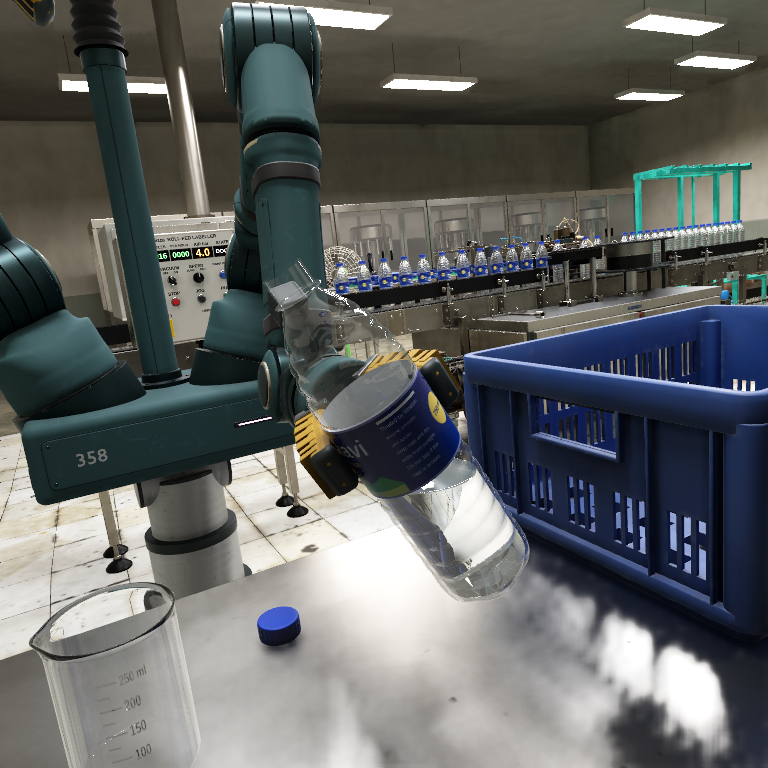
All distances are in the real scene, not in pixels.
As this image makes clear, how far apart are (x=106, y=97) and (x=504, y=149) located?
13.434 meters

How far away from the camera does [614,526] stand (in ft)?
1.550

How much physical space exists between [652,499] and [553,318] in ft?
9.240

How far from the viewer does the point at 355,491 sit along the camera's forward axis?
125.81 inches

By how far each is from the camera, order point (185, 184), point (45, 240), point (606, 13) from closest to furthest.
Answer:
point (185, 184), point (606, 13), point (45, 240)

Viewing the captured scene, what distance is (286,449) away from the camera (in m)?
2.901

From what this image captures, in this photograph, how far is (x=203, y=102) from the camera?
896.0cm

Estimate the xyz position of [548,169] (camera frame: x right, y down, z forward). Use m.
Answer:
(3.757, -4.898, 13.705)

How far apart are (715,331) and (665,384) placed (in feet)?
1.429

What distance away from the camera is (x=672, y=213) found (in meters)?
12.639

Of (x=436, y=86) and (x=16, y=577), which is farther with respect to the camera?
(x=436, y=86)

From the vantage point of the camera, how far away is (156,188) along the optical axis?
9849 mm

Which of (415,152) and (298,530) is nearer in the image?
(298,530)

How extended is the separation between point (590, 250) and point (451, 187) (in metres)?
9.576

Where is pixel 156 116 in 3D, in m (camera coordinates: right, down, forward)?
(-3.569, -4.197, 9.416)

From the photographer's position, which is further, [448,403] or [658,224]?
[658,224]

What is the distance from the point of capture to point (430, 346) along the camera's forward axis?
3.877 meters

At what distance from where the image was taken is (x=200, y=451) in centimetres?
81.3

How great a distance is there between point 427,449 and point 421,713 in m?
0.162

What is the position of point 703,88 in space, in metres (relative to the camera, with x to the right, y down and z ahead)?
(6.166, -5.703, 11.583)

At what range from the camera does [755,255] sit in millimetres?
4585

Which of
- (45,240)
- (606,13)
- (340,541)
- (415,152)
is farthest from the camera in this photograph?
(415,152)

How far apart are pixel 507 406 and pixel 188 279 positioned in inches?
79.73
